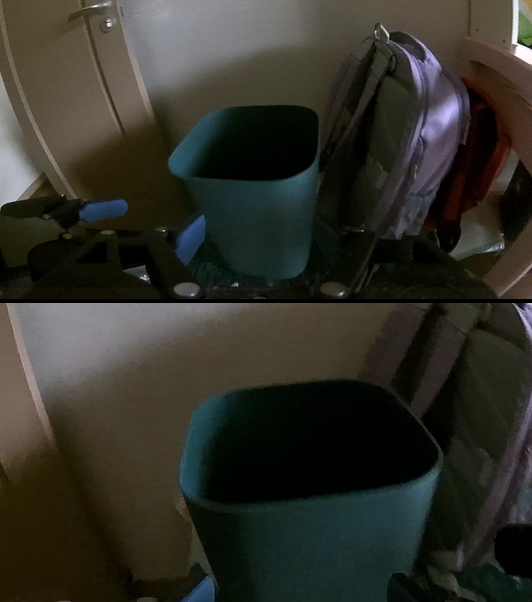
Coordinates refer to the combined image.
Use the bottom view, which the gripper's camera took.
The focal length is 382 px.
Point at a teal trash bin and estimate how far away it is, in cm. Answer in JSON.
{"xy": [311, 526], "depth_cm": 26.9}
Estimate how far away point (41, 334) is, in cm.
52.4
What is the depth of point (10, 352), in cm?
44.5
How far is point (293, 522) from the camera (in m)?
0.26
